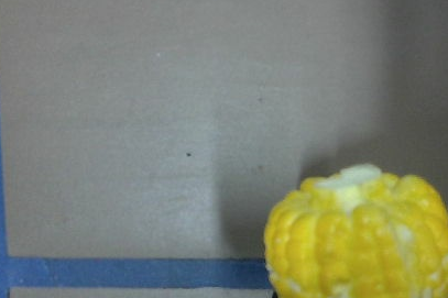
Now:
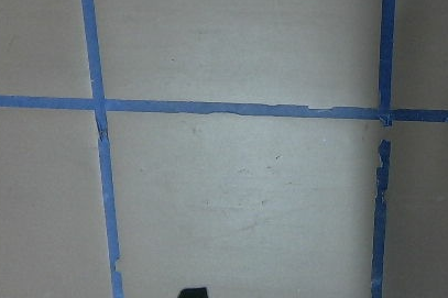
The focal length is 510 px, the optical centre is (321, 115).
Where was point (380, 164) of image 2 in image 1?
out of view
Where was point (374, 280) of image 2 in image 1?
out of view
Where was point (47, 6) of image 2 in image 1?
out of view
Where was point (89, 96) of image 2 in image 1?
out of view
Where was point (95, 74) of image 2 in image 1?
out of view
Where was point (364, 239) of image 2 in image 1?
out of view
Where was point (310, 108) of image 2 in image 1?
out of view
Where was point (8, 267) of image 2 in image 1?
out of view
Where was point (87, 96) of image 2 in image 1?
out of view
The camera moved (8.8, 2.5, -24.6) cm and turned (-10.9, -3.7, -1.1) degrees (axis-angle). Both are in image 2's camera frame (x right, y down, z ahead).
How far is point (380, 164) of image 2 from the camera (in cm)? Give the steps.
Match in image 1: out of view, so can't triangulate
Depth by eye ≈ 42.6 cm
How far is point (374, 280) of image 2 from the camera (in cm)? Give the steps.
Match in image 1: out of view, so can't triangulate
Depth by eye ≈ 45.6 cm
